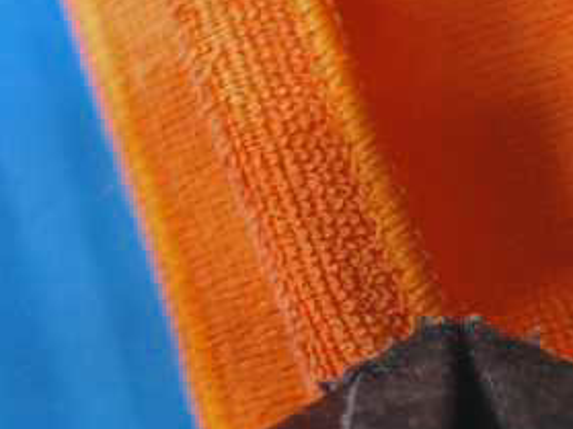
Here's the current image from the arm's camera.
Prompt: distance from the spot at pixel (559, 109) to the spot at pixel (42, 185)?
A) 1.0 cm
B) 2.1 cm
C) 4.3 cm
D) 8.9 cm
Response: D

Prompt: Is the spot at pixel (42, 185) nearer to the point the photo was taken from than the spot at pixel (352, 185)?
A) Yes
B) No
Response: B

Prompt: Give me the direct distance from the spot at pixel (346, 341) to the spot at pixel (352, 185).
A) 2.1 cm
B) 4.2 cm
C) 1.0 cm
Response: A

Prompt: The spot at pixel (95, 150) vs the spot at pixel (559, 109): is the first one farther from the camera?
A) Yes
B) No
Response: A

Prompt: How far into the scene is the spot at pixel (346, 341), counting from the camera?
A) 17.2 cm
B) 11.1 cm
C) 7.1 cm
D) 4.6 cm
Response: A

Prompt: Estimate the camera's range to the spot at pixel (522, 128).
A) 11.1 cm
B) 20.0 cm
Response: B

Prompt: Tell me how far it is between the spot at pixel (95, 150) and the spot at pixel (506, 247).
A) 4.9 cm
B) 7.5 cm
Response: B

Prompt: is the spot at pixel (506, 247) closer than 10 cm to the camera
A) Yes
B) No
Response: B

